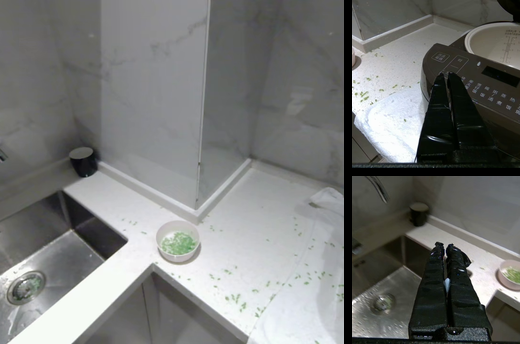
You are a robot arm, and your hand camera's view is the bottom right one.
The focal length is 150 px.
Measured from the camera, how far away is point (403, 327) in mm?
627

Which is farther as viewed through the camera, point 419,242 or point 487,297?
point 419,242

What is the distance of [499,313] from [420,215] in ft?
1.834

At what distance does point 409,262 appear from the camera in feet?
2.714

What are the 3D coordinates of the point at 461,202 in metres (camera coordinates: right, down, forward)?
(0.113, -0.251, 0.677)

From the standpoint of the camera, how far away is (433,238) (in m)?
0.734

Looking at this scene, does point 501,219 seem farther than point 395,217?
No

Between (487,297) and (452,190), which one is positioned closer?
(487,297)

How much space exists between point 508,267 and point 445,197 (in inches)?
16.24

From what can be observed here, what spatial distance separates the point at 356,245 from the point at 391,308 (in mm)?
318

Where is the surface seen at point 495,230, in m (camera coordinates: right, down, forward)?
(0.246, -0.122, 0.644)

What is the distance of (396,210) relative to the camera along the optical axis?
0.802 metres

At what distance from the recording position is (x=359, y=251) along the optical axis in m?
0.564

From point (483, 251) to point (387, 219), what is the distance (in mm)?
495

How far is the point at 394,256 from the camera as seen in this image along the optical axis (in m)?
0.774

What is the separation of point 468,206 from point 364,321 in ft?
2.168

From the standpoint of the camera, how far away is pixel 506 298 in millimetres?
542

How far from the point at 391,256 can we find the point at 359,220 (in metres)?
0.220

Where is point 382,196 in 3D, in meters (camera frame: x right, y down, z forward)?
(-0.163, -0.196, 0.462)

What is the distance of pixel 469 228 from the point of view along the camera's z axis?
0.712 meters

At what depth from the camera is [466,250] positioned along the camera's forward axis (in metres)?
0.690
